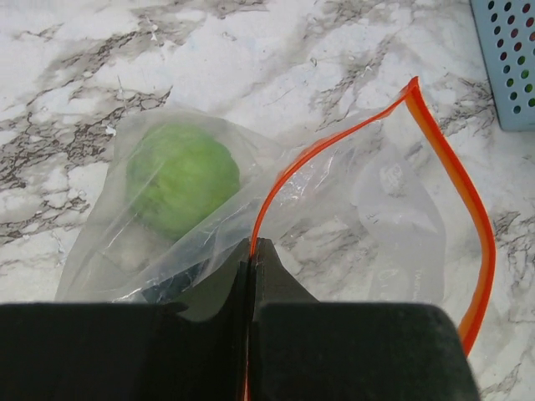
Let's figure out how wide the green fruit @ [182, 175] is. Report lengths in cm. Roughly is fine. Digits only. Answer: 7
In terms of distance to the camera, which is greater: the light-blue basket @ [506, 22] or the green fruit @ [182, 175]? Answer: light-blue basket
